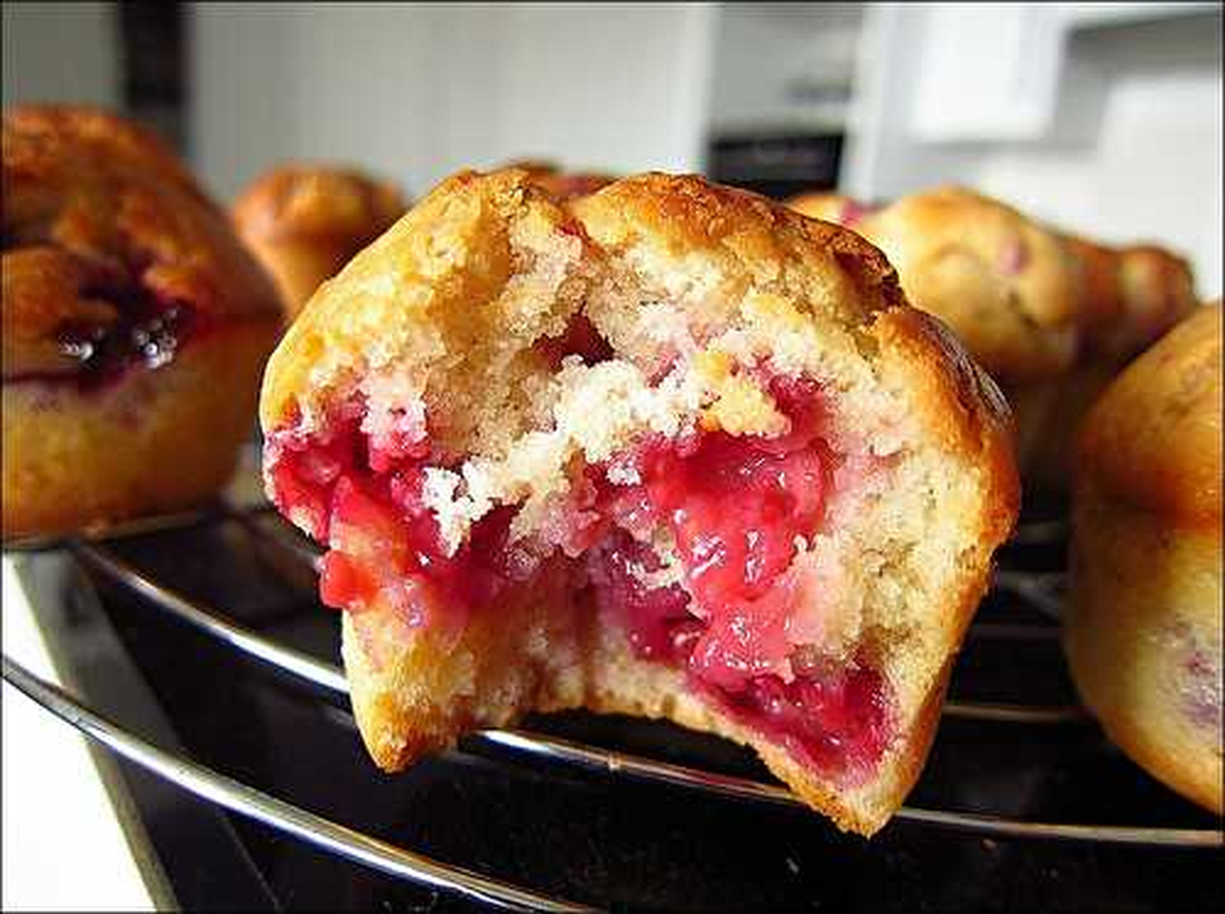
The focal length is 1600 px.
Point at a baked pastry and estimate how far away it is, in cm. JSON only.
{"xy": [643, 479], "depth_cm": 14.5}
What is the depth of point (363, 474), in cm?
14.4
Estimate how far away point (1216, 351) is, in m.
0.170
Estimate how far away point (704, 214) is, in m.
0.138
